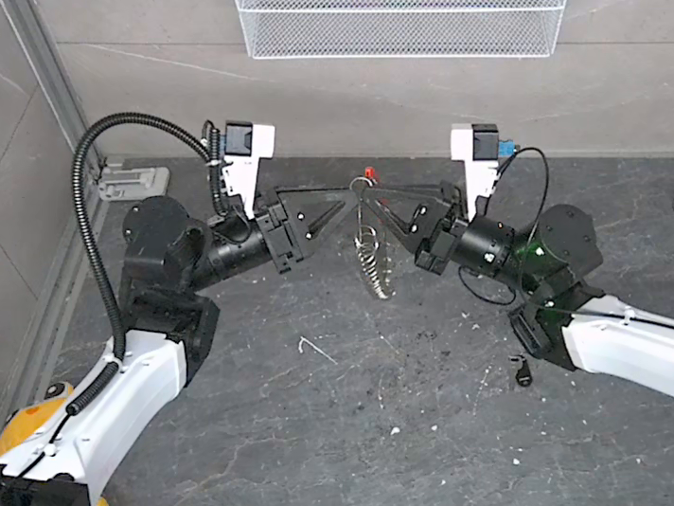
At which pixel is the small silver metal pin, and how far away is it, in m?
(303, 339), 1.002 m
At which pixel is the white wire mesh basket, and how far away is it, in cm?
(291, 2), 96.3 cm
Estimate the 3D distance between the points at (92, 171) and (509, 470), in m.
0.893
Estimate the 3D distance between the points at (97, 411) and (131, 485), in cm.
42.7
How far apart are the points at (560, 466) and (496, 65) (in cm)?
61.6
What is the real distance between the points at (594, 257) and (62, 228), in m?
0.943
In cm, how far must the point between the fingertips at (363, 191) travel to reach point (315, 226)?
6.5
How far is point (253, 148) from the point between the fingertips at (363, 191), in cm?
11.9
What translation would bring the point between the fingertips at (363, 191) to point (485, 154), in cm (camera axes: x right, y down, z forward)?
11.8, -3.4, -3.1
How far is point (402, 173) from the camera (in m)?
1.217
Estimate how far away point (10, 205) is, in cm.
102.4
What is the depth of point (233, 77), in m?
1.139
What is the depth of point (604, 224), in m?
1.146
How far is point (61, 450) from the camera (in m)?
0.468
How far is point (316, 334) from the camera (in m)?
1.013
